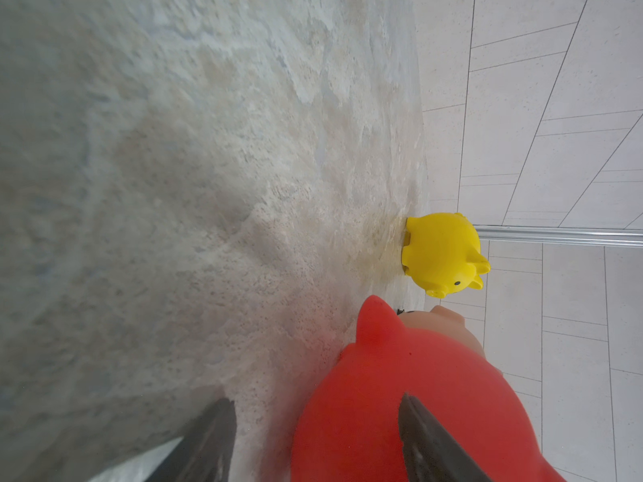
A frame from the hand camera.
Question: How much greater is the camera distance to the spot at (x=287, y=189) than to the spot at (x=422, y=442)? Measure in millimetres.
Answer: 49 millimeters

Question: What is the Euclidean distance between the spot at (x=141, y=319) and the spot at (x=332, y=145)? Measure in millimetres.
Answer: 126 millimeters

Question: Depth reading at the spot at (x=387, y=456)? Measure in millimetres.
Answer: 99 millimeters

Question: What is the Euclidean distance between the spot at (x=387, y=456) and the spot at (x=420, y=127)? Measure in millimetres.
Answer: 454 millimeters

Question: Which is nearer in depth, the spot at (x=420, y=127) or the spot at (x=141, y=319)?
Answer: the spot at (x=141, y=319)

Question: Between the spot at (x=453, y=37) and the spot at (x=332, y=145), what's closest to the camera?
Answer: the spot at (x=332, y=145)

Question: Q: distance between the spot at (x=453, y=37) and the spot at (x=422, y=442)? Measure in millimetres.
Answer: 478 millimeters

